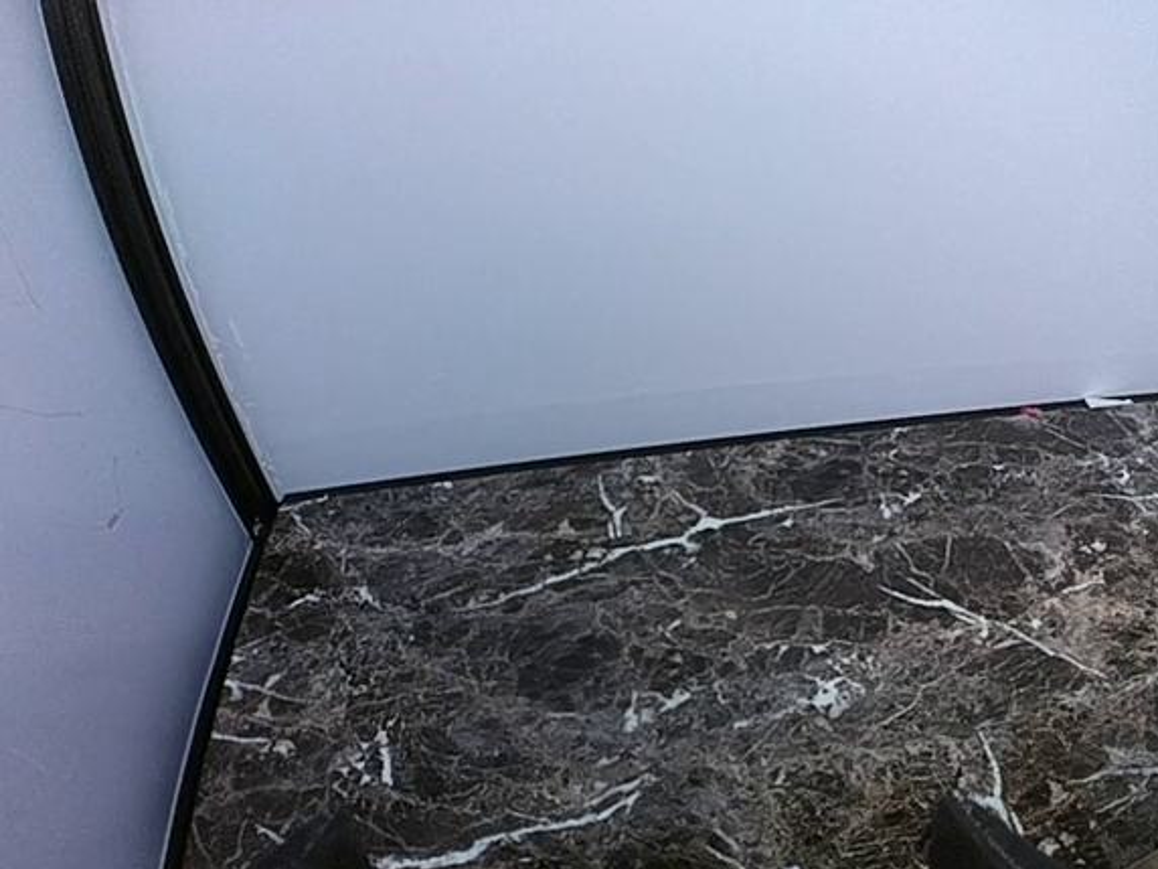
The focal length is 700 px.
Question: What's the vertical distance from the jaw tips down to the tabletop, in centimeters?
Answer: About 25.5 centimeters.

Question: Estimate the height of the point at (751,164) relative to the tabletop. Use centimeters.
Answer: About 22.4 centimeters.

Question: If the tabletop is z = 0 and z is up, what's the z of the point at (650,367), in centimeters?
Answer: About 6.4 centimeters.

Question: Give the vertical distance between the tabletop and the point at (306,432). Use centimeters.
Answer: About 4.7 centimeters.

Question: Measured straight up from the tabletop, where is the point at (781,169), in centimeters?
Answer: About 21.9 centimeters.

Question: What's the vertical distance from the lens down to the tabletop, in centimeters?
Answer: About 35.7 centimeters.

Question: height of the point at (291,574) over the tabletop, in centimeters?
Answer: About 0.0 centimeters.

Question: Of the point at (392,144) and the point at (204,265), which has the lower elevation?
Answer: The point at (204,265).

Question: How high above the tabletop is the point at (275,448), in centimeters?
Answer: About 3.7 centimeters.

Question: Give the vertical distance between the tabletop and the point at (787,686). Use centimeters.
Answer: About 0.0 centimeters.

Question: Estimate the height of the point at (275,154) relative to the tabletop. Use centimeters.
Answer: About 28.2 centimeters.

